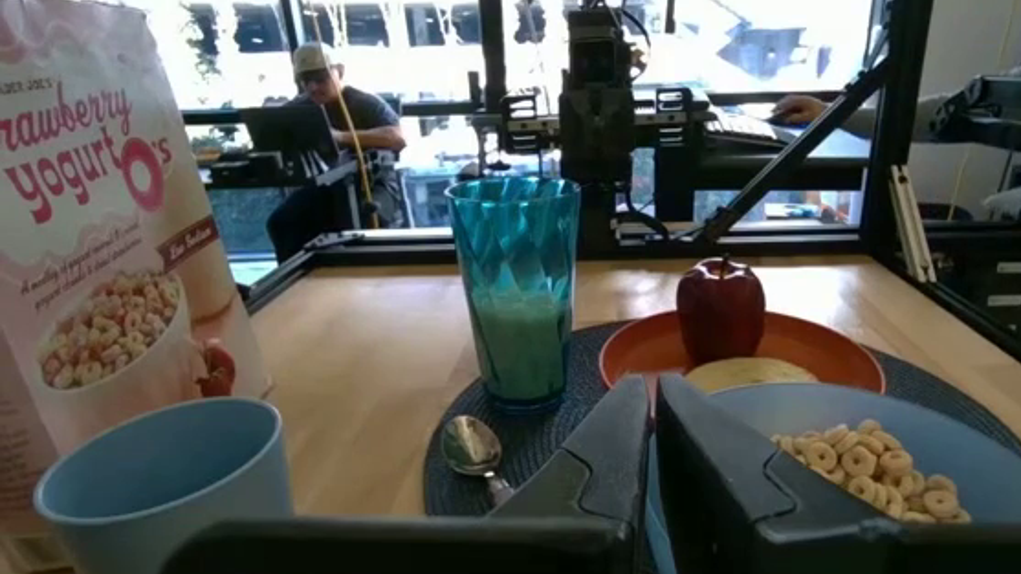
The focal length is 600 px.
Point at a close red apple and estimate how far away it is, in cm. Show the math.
Pixel: (719, 292)
Edges: (713, 260), (729, 356)
Apparent size = √((729 − 713)² + (356 − 260)²) = 97 px
True size ≈ 7.4 cm
Depth = focal length × true size ÷ apparent size = 600 × 7.4 ÷ 97 = 45.8 cm
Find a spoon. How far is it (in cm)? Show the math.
Pixel: (470, 444)
Edges: (464, 473), (497, 441)
Apparent size = √((497 − 464)² + (473 − 441)²) = 46 px
True size ≈ 2.8 cm
Depth = focal length × true size ÷ apparent size = 600 × 2.8 ÷ 46 = 36.5 cm
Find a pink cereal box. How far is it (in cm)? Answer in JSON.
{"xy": [129, 340], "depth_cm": 33.7}
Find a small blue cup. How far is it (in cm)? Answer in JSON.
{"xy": [180, 470], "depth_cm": 26.0}
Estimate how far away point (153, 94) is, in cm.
37.8
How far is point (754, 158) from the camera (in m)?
1.09
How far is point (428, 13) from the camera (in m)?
3.27
